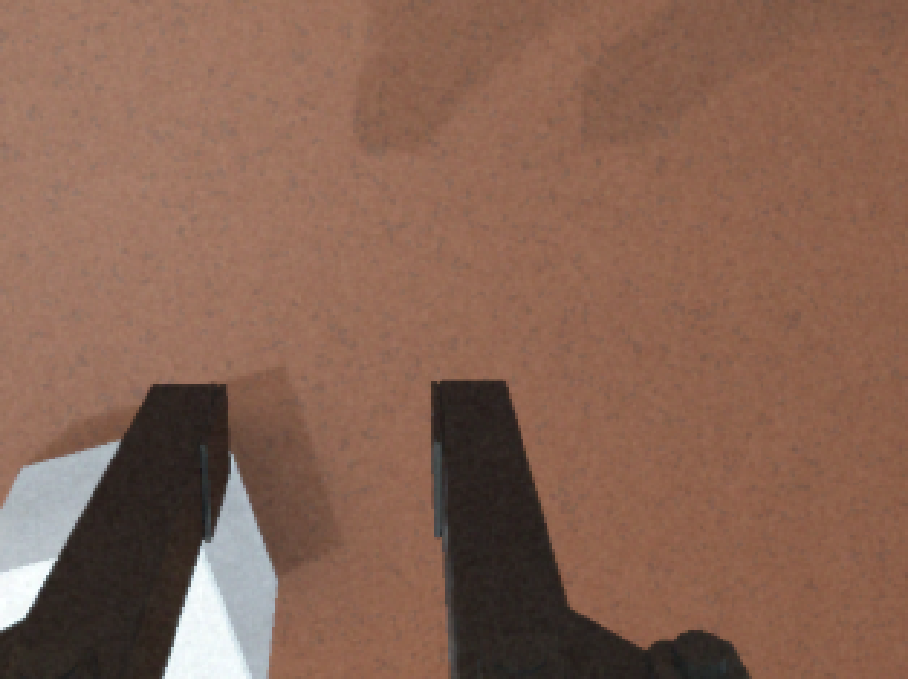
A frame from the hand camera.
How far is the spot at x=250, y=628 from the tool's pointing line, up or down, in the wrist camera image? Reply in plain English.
6.2 cm down in the wrist view.
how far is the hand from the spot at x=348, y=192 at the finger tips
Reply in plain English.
approx 7.4 cm
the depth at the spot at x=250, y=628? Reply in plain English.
Its depth is about 21.4 cm.
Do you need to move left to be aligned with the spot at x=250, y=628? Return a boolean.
true
